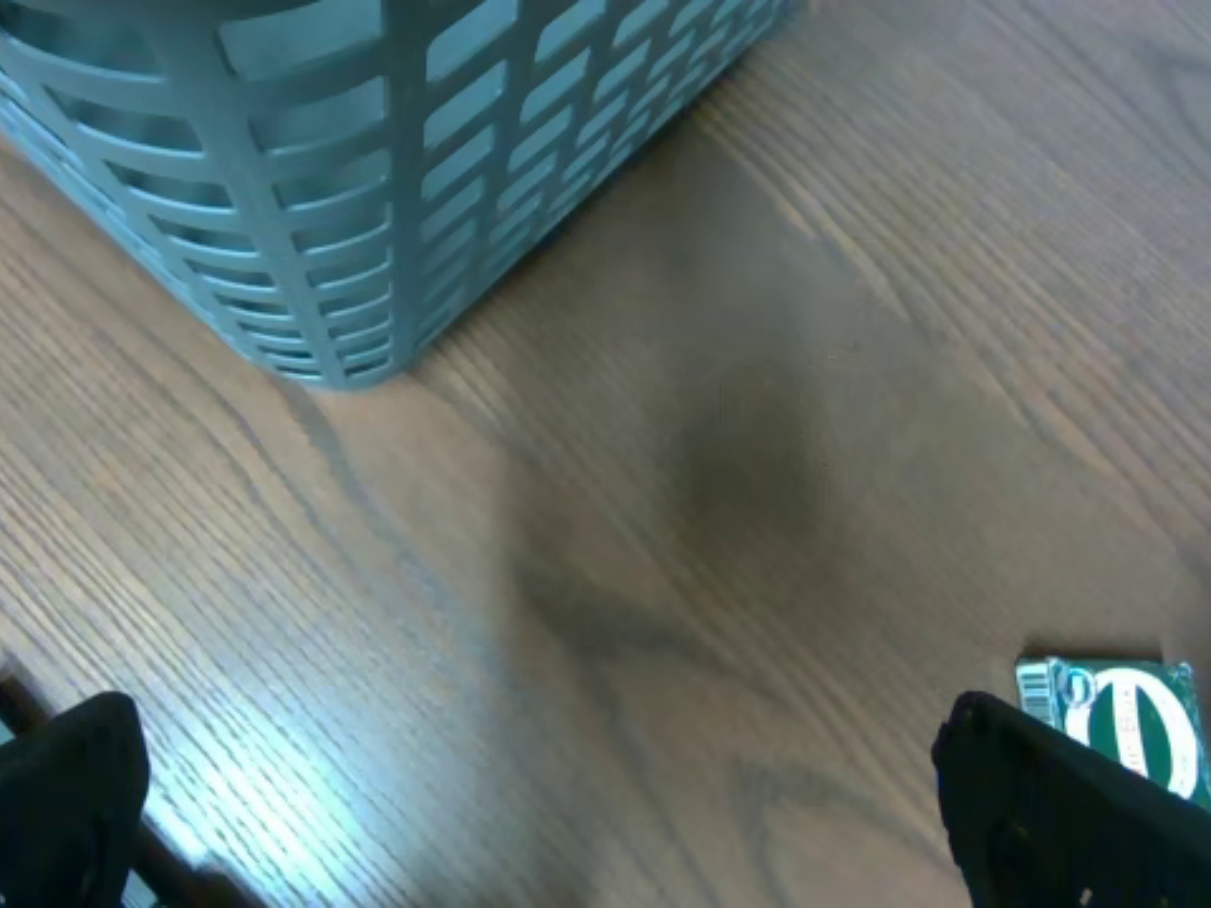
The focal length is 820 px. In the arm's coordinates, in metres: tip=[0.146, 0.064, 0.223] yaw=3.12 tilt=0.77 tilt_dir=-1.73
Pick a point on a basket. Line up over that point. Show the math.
Basket: pixel (324, 152)
Spot straight below the gripper: (452, 723)
Error right in the picture: about -0.035 m
Error up in the picture: about 0.107 m
Picture right, in the arm's axes = (cos(yaw), sin(yaw)) = (cos(3.12), sin(3.12)) = (-1.000, 0.022)
Picture up, in the arm's axes = (-sin(yaw), cos(yaw)) = (-0.022, -1.000)
Move = error right * picture right + error up * picture up = -0.035 * (-1.000, 0.022) + 0.107 * (-0.022, -1.000) = (0.033, -0.108) m
New position = tip + move = (0.146, 0.064) + (0.033, -0.108) = (0.179, -0.044) m
Length of the move = sqrt(0.033^2 + (-0.108)^2) = 0.113 m
Already lined up (within 0.02 m)? 0.113 >= 0.02, so no
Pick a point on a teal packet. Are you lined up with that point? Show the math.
Teal packet: pixel (1121, 704)
Spot straight below the gripper: (452, 723)
Error right in the picture: about 0.269 m
Error up in the picture: about 0.007 m
Picture right, in the arm's axes = (cos(yaw), sin(yaw)) = (cos(3.12), sin(3.12)) = (-1.000, 0.022)
Picture up, in the arm's axes = (-sin(yaw), cos(yaw)) = (-0.022, -1.000)
Move = error right * picture right + error up * picture up = 0.269 * (-1.000, 0.022) + 0.007 * (-0.022, -1.000) = (-0.269, -0.001) m
New position = tip + move = (0.146, 0.064) + (-0.269, -0.001) = (-0.123, 0.063) m
Length of the move = sqrt((-0.269)^2 + (-0.001)^2) = 0.269 m
Lined up (within 0.02 m)? 0.269 >= 0.02, so no
